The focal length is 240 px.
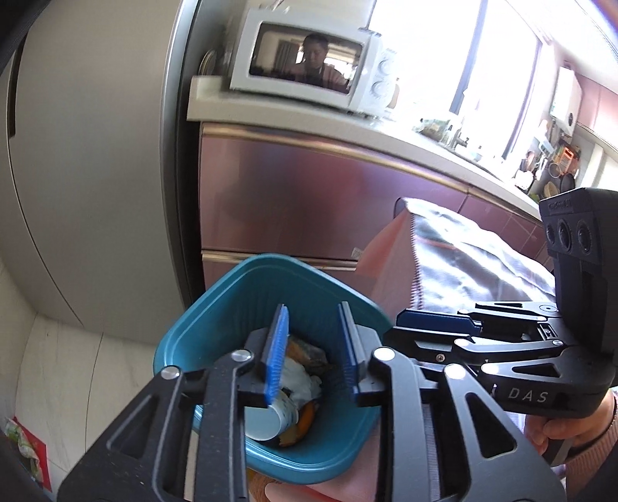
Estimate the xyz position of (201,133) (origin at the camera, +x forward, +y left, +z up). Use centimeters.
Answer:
(38.4, 21.4, 22.5)

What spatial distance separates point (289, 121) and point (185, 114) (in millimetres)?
209

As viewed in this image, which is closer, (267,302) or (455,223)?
(267,302)

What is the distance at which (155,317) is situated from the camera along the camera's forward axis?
1.803 ft

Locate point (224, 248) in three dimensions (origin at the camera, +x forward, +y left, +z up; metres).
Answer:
(0.570, 0.220, 0.002)

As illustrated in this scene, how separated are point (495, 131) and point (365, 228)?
1.505 meters

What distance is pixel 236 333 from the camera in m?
0.283

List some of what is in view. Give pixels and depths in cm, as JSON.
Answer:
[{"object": "teal bin", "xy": [216, 309], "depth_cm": 22.6}]

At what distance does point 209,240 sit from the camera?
1.793ft

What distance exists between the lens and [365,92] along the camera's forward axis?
0.529m

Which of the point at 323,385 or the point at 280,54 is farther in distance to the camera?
the point at 280,54

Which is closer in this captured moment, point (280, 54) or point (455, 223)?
point (455, 223)

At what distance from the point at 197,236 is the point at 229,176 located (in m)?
0.210

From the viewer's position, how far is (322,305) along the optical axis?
10.50 inches

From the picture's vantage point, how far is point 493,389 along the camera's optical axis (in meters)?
0.065

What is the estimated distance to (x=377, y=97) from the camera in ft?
1.848

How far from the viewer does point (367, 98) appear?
55.5 cm

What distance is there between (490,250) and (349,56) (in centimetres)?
55.9
